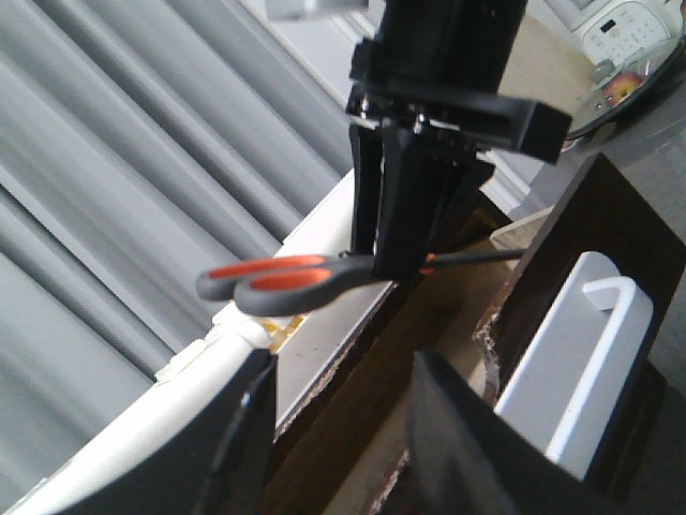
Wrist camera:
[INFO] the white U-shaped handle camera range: 231 millimeters
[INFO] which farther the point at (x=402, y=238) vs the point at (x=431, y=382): The point at (x=402, y=238)
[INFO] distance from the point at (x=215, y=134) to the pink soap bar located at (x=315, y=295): No pink soap bar in view
